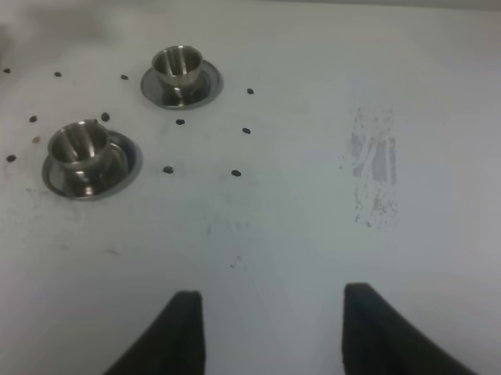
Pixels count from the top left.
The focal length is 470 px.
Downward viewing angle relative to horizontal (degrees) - 50 degrees
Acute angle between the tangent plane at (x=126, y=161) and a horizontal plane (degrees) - 25 degrees
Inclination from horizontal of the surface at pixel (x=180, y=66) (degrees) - 51 degrees
